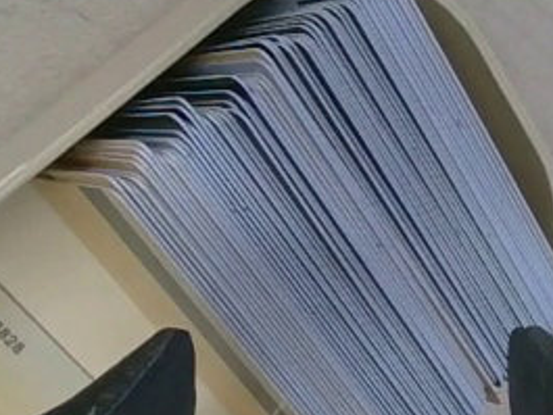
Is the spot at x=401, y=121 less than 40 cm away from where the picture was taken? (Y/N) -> Y.
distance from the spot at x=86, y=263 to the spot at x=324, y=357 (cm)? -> About 6.4 cm.
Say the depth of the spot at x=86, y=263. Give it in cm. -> About 20.4 cm.
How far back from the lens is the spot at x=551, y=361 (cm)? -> About 11.9 cm.
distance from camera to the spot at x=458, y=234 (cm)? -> About 17.0 cm.
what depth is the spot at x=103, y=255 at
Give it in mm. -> About 203 mm.
